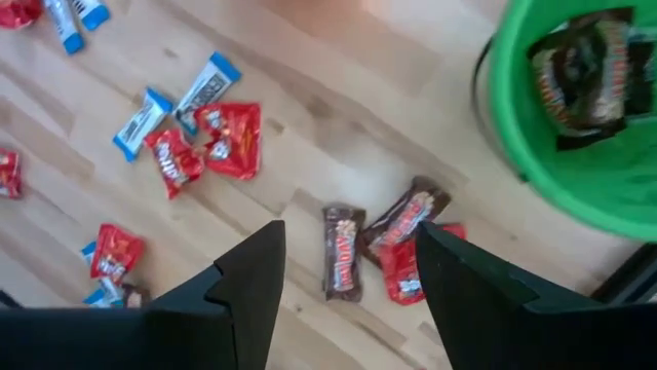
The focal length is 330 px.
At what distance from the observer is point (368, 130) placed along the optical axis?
32.1 cm

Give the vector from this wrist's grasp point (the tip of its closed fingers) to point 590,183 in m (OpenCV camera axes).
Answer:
(0.155, -0.018, 0.099)

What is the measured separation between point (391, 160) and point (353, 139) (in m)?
0.042

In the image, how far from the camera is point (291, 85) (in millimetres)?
333

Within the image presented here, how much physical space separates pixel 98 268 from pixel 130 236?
5.8 cm

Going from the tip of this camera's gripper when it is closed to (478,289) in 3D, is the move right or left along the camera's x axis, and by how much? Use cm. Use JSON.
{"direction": "right", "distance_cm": 2.3}

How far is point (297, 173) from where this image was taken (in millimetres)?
347

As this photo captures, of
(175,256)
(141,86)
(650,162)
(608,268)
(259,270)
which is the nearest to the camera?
(259,270)

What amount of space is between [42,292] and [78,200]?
0.167 m

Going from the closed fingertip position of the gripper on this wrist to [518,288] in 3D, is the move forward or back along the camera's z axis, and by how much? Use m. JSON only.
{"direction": "back", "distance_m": 0.044}

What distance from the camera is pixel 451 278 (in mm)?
84

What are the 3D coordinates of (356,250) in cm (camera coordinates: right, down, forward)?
(3.0, 6.6, 33.1)

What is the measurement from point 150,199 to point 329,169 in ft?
0.740

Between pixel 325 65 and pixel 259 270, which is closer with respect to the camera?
pixel 259 270

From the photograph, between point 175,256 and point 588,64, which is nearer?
point 588,64

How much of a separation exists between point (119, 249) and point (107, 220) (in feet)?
0.150

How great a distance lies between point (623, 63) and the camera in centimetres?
23.2

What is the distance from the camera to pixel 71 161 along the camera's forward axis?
0.421 metres

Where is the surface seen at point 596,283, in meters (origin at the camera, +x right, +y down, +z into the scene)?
(0.239, 0.089, 0.293)

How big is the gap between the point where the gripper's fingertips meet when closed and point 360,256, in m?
0.238

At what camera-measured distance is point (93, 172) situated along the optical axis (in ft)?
1.360

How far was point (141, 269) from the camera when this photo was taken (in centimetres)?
42.3

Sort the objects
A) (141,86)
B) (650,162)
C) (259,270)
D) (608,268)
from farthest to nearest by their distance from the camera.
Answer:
(141,86) > (608,268) > (650,162) > (259,270)

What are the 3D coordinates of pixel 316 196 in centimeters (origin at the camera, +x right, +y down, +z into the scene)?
(-1.0, 1.4, 34.6)

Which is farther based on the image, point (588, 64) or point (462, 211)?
point (462, 211)

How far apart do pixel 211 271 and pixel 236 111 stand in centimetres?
29.2

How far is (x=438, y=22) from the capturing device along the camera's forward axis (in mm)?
289
